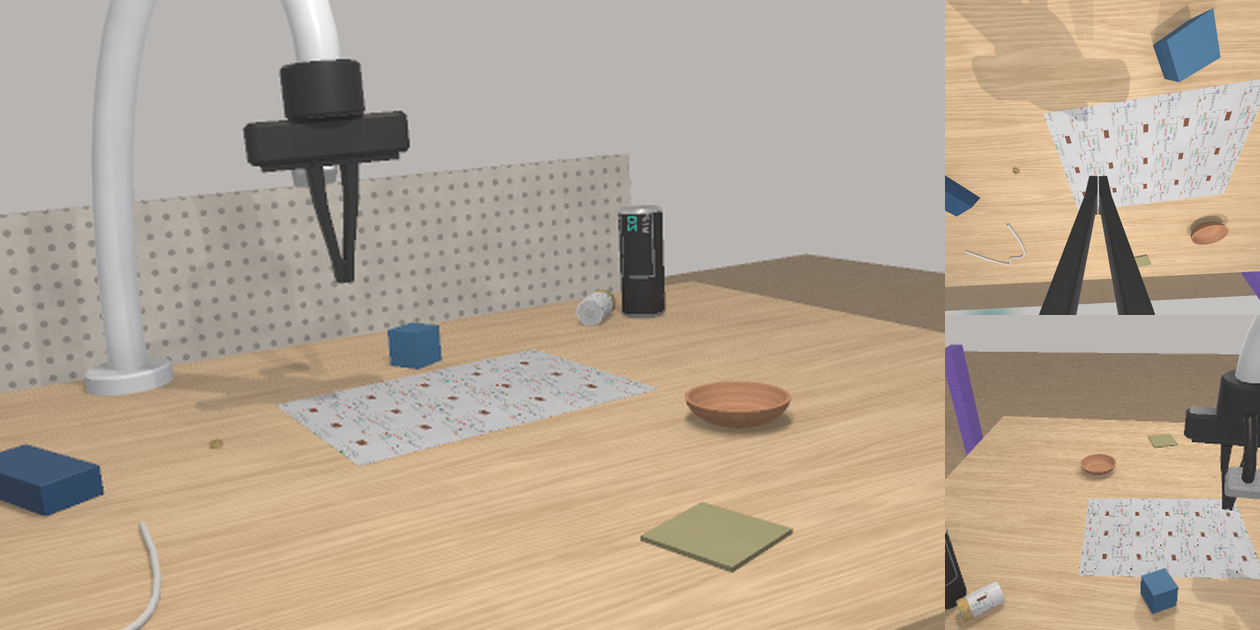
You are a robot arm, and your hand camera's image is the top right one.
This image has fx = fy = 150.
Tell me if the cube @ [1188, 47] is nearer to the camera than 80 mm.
No

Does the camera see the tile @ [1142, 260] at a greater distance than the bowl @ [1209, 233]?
Yes

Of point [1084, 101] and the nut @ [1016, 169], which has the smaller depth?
Point [1084, 101]

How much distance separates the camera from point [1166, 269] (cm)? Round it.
Roughly 48 cm

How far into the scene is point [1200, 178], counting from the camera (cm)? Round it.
Roughly 27 cm

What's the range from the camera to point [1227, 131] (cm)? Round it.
Roughly 22 cm

